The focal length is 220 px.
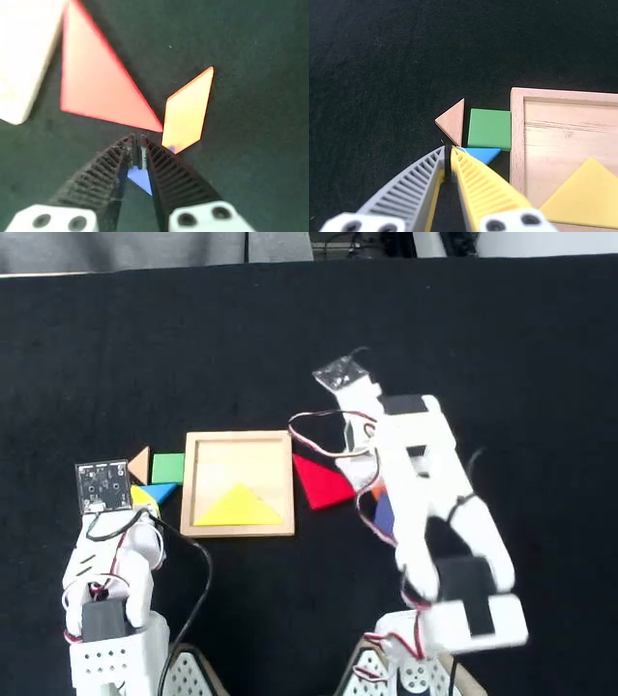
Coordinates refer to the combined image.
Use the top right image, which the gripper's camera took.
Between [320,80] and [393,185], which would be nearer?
[393,185]

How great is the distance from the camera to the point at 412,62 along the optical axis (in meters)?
0.232

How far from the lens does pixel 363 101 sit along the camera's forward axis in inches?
8.28

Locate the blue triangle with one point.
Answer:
[477,155]

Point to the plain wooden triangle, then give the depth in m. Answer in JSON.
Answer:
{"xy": [453, 125], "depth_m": 0.190}

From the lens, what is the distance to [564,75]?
0.217m

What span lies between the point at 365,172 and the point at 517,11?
0.789 feet

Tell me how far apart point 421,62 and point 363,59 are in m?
0.064

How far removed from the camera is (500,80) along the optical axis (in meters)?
0.218

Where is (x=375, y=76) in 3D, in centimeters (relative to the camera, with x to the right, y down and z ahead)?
(-8.4, -3.8, 22.5)

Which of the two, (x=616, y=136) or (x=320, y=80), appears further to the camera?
(x=320, y=80)

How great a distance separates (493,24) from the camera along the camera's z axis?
257mm

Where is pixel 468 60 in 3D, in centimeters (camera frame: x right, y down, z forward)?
(1.1, -5.6, 23.1)

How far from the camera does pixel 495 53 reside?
23.5 centimetres

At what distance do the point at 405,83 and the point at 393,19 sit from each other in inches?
4.05

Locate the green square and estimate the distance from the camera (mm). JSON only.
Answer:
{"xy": [489, 128], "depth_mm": 186}

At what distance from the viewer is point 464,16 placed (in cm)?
26.5

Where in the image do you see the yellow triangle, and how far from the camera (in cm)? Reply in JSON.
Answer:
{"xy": [584, 193], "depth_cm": 16.0}

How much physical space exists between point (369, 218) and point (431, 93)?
149mm

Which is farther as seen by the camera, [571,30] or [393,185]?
[571,30]

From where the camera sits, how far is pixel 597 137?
183 millimetres
